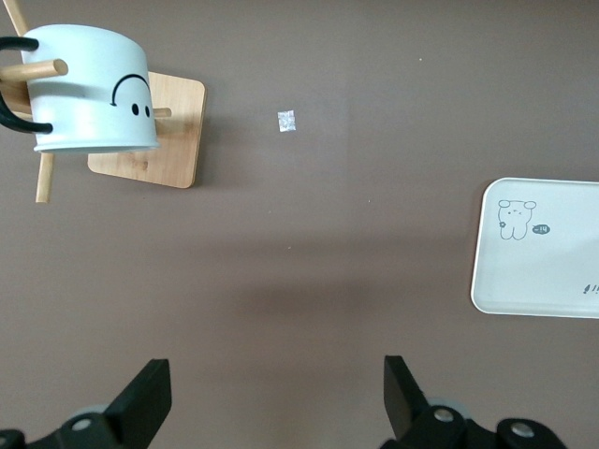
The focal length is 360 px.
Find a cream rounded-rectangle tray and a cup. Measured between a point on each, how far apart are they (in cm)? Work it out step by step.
Cream rounded-rectangle tray: at (537, 247), depth ≈ 57.3 cm
Cup: at (90, 109), depth ≈ 26.9 cm
Offset across the image ≈ 54.6 cm
Depth offset = 57.3 - 26.9 = 30.4 cm
Total distance = √(offset across the image² + depth offset²) = √(54.6² + 30.4²) = 62.5 cm
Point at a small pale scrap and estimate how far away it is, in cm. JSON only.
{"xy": [285, 117], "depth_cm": 54.5}
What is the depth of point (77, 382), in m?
0.61
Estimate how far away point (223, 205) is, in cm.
56.6
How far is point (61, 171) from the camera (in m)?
0.56
